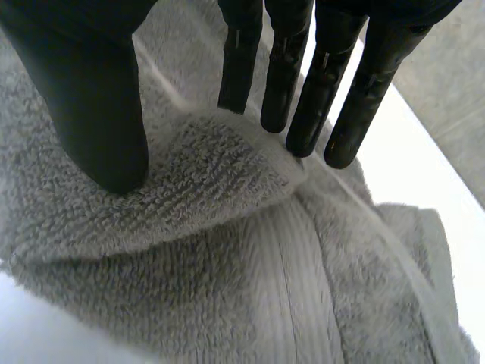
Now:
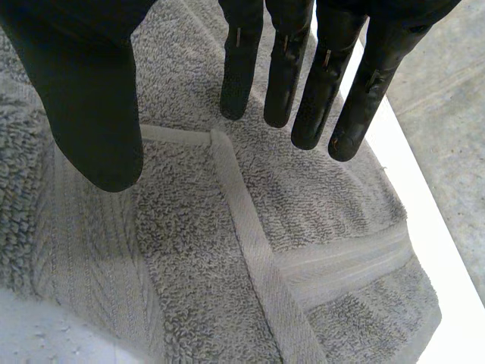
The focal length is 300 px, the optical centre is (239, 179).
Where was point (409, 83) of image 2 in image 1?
[443, 106]
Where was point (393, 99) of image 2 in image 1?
[429, 123]
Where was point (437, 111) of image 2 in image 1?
[480, 131]
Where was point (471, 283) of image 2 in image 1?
out of view
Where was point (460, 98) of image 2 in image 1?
out of view
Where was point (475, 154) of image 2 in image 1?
out of view
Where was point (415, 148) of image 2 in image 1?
[462, 171]
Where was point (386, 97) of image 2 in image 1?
[419, 122]
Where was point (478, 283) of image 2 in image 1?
out of view
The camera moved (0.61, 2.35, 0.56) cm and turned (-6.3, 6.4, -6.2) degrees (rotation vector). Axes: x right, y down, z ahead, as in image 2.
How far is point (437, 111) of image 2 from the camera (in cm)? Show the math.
In image 1: (480, 131)
Lens distortion: small
With the camera's turn undone = (480, 131) rotated by (6.3, -6.4, 6.2) degrees = (438, 125)
Parallax in y = 125 - 111 = 14 px
Pixels from centre = 125 - 179 = -54 px
Depth = (focal length * move down - pixels from centre * move ahead) / parallax = (300 * 2.35 - (-54) * 0.56) / 14 = (705 - (-30.24)) / 14 = 735.24 / 14 = 52.5 cm
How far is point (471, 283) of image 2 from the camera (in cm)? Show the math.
In image 1: out of view, so can't triangulate
Depth ~ 45.9 cm
